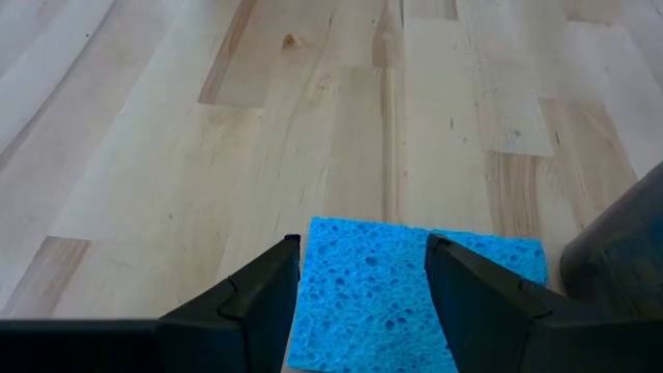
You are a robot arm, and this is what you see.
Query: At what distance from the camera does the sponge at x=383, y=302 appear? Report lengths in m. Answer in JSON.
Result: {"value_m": 0.136}
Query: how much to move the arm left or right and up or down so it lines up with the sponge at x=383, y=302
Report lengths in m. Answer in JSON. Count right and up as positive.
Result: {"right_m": 0.010, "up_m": -0.034}
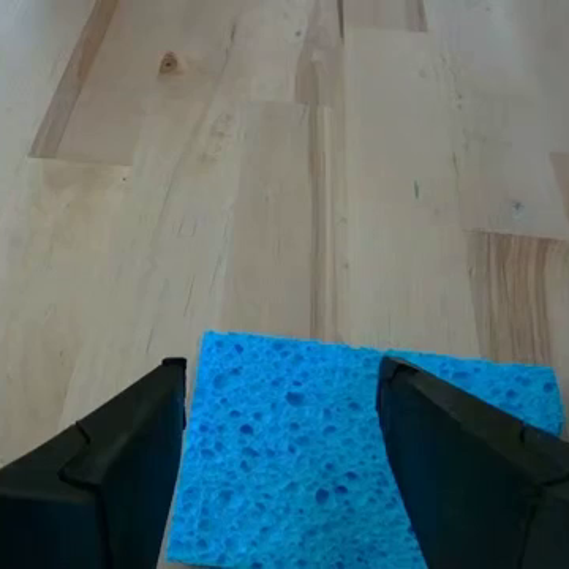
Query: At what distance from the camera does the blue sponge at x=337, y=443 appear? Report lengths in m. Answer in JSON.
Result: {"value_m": 0.139}
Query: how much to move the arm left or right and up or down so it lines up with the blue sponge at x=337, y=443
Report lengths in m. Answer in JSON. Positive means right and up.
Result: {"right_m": 0.017, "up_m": -0.031}
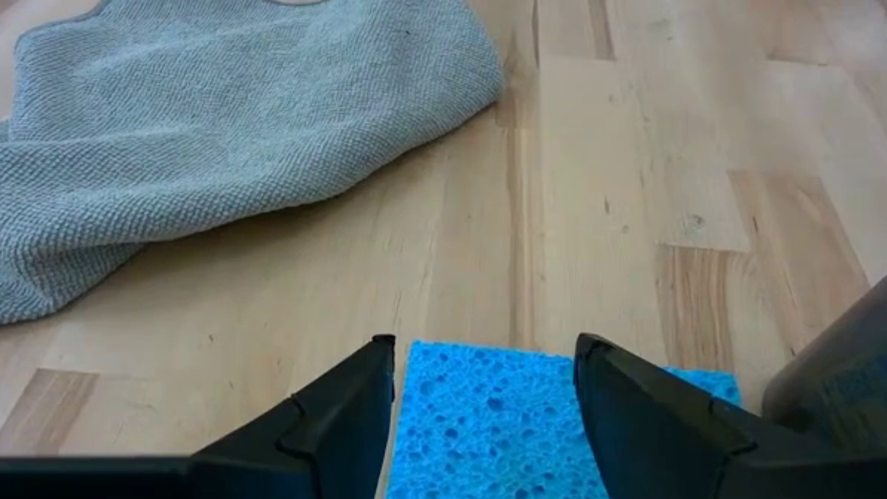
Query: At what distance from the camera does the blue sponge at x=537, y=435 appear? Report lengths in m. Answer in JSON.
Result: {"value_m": 0.141}
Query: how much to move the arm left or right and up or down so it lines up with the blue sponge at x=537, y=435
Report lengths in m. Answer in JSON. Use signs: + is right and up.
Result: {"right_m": 0.017, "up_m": -0.039}
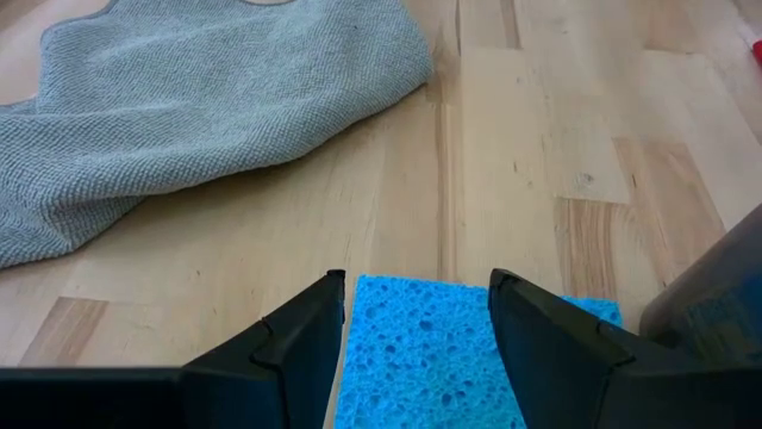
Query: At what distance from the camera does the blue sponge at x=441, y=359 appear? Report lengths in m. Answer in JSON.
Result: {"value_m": 0.140}
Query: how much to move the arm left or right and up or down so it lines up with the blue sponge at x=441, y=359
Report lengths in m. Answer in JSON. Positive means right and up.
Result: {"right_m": 0.010, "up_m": -0.041}
